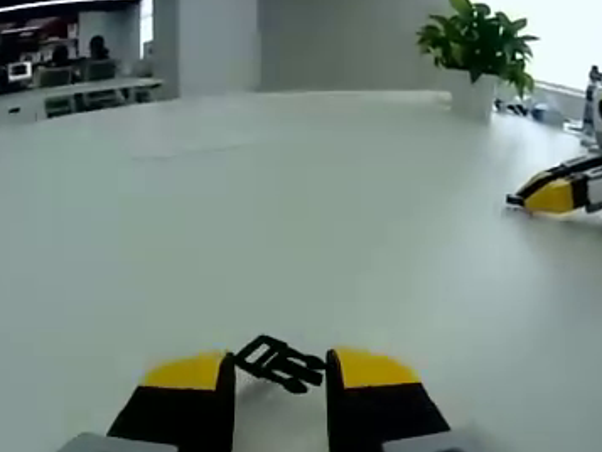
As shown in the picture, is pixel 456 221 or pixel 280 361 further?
pixel 456 221

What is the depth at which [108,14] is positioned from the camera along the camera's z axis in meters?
4.087

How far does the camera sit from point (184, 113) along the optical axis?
73.9 centimetres

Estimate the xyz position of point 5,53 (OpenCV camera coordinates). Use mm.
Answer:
(-4205, -2373, 3340)

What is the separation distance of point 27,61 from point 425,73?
514.7cm

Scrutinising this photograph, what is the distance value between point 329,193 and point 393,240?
9.8 centimetres

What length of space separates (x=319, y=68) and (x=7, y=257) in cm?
345.2

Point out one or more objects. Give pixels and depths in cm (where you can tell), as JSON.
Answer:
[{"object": "white table", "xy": [135, 218], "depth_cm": 27.3}, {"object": "potted plant", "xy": [481, 46], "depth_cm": 78.9}, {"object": "bottle", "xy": [592, 80]}]

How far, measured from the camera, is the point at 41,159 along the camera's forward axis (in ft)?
1.367

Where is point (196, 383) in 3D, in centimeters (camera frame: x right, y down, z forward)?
(-2.7, 4.4, 8.8)

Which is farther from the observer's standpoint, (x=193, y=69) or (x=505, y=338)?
(x=193, y=69)

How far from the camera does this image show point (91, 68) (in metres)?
3.125

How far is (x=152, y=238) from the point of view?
246mm

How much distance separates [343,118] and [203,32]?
2.458 meters

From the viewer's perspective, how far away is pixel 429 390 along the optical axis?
13.9cm

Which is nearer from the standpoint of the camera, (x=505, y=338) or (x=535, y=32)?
(x=505, y=338)

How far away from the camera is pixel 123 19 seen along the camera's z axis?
426.1 centimetres

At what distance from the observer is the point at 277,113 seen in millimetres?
751
